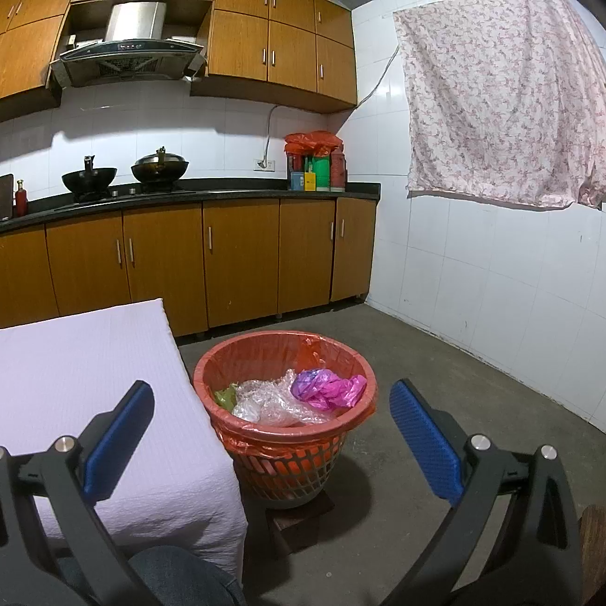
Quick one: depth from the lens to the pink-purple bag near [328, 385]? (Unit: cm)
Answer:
42.6
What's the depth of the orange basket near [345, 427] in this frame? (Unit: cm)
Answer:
32.8
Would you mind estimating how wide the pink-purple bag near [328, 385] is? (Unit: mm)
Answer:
67
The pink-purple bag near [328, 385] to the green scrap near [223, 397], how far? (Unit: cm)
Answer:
16.3
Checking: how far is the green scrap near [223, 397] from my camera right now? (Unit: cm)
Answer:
42.2
